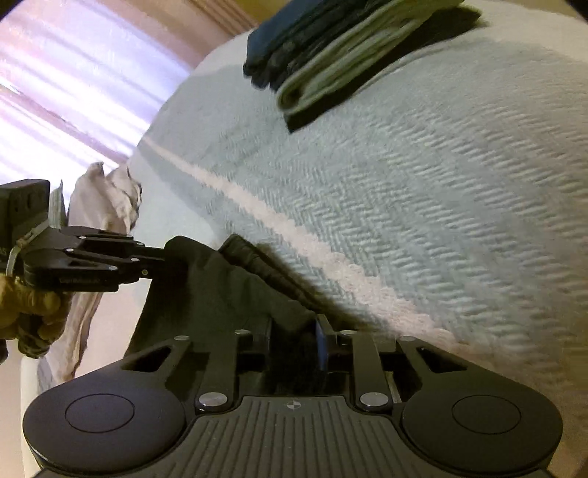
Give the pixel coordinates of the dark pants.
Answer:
[221,291]

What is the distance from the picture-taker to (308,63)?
243mm

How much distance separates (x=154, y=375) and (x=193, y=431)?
0.95 inches

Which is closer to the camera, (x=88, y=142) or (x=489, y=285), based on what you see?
(x=489, y=285)

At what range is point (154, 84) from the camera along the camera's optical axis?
1.206m

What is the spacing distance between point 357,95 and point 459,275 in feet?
0.706

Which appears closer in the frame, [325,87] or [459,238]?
[459,238]

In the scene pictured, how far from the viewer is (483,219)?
13.7 centimetres

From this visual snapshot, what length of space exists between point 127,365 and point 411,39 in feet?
1.143

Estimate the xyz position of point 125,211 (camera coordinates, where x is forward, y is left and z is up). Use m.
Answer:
(0.625, 0.427, 0.124)

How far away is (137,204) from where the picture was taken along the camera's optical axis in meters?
0.627

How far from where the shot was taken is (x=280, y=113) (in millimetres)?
330

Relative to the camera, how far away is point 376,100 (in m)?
0.228

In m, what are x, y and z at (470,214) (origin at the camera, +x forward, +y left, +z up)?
(0.144, -0.113, 0.028)

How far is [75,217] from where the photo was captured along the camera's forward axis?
62.1 centimetres

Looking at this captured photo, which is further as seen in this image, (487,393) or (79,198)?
(79,198)

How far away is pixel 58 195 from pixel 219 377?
975 millimetres

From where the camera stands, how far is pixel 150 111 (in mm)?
1283
